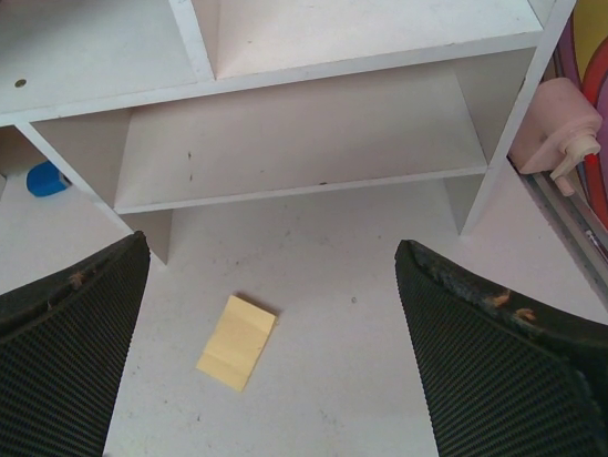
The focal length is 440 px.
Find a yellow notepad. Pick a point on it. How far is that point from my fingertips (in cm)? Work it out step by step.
Where the fingertips would meet: pixel (272, 246), depth ≈ 14.9 cm
Yellow notepad: pixel (245, 326), depth ≈ 42.2 cm
Forward = object depth − fingertip depth = 42.2 − 14.9 = 27.3 cm
Right of the fingertips ≈ -2.9 cm
Down from the fingertips ≈ 10.9 cm
Straight-line distance = √(forward² + right² + down²) = √(27.3² + (-2.9)² + 10.9²) = 29.5 cm
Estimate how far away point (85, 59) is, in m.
0.288
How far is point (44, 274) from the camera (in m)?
0.501
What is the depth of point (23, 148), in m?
0.607
